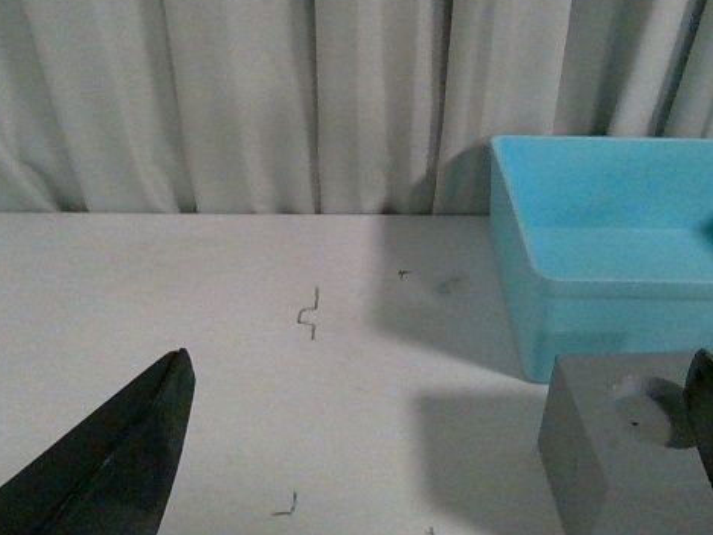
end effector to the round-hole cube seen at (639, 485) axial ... 11 cm
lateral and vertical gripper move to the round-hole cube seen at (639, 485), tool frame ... 12 cm to the right; 17 cm down
